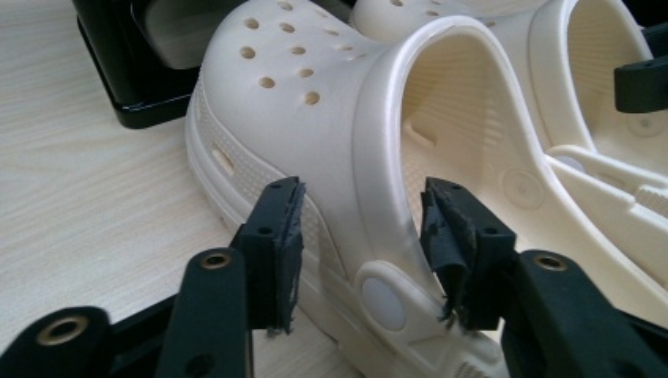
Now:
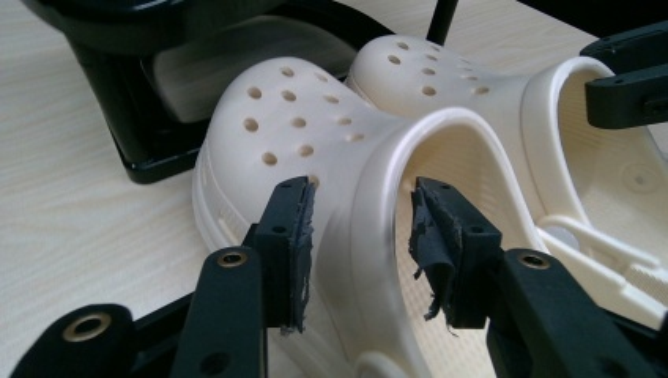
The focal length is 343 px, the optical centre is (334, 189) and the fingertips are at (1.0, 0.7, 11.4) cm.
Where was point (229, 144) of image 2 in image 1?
[224, 70]
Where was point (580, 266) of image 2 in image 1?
[589, 188]
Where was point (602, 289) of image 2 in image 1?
[611, 208]
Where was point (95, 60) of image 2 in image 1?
out of view
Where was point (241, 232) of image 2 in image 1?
[237, 160]
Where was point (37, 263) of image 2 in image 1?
[22, 200]
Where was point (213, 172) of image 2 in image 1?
[207, 100]
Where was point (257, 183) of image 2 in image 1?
[254, 105]
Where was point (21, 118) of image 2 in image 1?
[4, 63]
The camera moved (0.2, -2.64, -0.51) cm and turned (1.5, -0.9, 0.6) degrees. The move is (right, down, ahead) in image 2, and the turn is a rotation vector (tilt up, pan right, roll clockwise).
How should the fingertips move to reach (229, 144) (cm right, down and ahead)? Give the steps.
In image 1: (224, 70)
Lens distortion: small
Corrected for the turn = (224, 70) rotated by (-1.5, 0.9, -0.6) degrees = (230, 82)
Shift in y = 82 - 144 = -62 px
Pixels from centre = 82 - 189 = -107 px
Depth = (focal length * move down - pixels from centre * move ahead) / shift = (343 * (-2.64) - (-107) * (-0.51)) / (-62) = (-905.52 - 54.57) / (-62) = -960.09 / (-62) = 15.5 cm
Right of the camera = (x - centre x) * depth / focal length = (229 - 334) * 15.5 / 343 = -4.7 cm
Down from the camera = (y - centre y) * depth / focal length = (144 - 189) * 15.5 / 343 = -2.0 cm
From the fingertips = (right, down, depth) - fingertips = (-4.7, -2.0, 15.5) - (1.0, 0.7, 11.4) = (-5.7, -2.7, 4.1) cm
Between the fingers? no
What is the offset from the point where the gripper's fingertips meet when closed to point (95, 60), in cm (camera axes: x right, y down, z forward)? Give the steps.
In image 1: out of view, so can't triangulate
Estimated depth: about 15.6 cm
Right of the camera = (x - centre x) * depth / focal length = (95 - 334) * 15.6 / 343 = -10.9 cm
Down from the camera = (y - centre y) * depth / focal length = (60 - 189) * 15.6 / 343 = -5.9 cm
From the fingertips = (right, down, depth) - fingertips = (-10.9, -5.9, 15.6) - (1.0, 0.7, 11.4) = (-11.9, -6.6, 4.2) cm
Between the fingers? no
